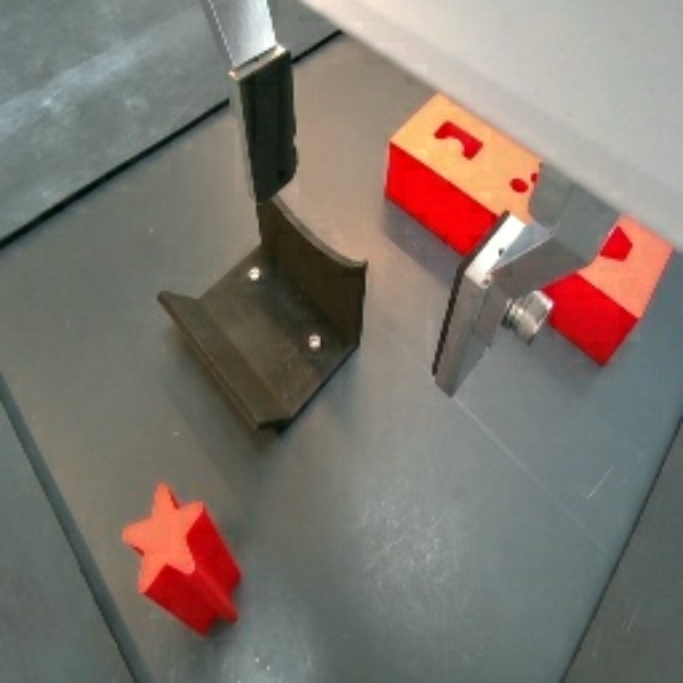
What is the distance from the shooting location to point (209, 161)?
44.6 centimetres

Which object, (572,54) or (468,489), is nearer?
(572,54)

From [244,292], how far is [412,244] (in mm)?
160

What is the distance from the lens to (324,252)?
0.310m

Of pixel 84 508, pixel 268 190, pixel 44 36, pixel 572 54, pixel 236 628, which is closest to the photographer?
pixel 572 54

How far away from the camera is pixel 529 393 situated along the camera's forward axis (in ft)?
1.071

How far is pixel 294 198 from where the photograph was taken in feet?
1.381

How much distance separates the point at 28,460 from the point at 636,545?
410 millimetres

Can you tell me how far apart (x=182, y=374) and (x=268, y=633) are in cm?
16.0

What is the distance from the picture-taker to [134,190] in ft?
1.392

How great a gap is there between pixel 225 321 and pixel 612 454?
30.8 cm

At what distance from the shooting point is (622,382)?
1.085 ft

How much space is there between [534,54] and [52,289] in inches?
16.29

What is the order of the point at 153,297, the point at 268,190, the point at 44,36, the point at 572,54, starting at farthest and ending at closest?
the point at 44,36
the point at 153,297
the point at 268,190
the point at 572,54

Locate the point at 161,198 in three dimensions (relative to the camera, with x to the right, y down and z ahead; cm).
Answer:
(-17.4, -10.8, 41.9)

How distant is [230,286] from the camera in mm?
361

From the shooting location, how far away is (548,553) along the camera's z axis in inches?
10.80

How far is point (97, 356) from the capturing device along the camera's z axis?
338 mm

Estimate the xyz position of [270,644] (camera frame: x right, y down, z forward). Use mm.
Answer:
(-38, 138, 251)

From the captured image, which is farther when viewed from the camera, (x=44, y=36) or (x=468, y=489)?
(x=44, y=36)

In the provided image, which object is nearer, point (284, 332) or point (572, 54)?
point (572, 54)

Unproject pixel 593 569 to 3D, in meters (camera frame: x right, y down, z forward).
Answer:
(0.170, 0.112, 0.270)

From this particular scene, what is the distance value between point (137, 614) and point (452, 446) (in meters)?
0.227
